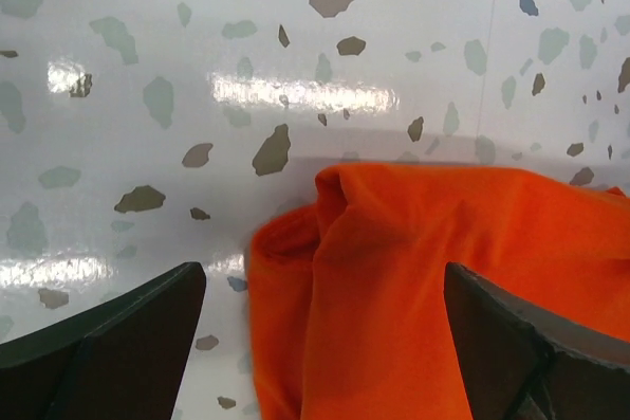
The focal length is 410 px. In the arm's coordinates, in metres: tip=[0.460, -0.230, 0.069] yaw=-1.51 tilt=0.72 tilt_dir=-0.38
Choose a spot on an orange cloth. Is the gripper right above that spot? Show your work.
Orange cloth: pixel (357, 373)
Where the gripper would land: (311, 258)
Gap right in the image ≈ 0.020 m
Gap up in the image ≈ -0.055 m
Image right, in the arm's axes = (cos(yaw), sin(yaw)) = (cos(-1.51), sin(-1.51)) = (0.061, -0.998)
Image up, in the arm's axes = (-sin(yaw), cos(yaw)) = (0.998, 0.061)
Move = gap right × image right + gap up × image up = 0.020 × (0.061, -0.998) + (-0.055) × (0.998, 0.061) = (-0.054, -0.023) m
New position = tip + move = (0.460, -0.230) + (-0.054, -0.023) = (0.406, -0.253) m
Length of the move = √((-0.054)² + (-0.023)²) = 0.059 m
Lined up (within 0.02 m)? 0.059 ≥ 0.02, so no
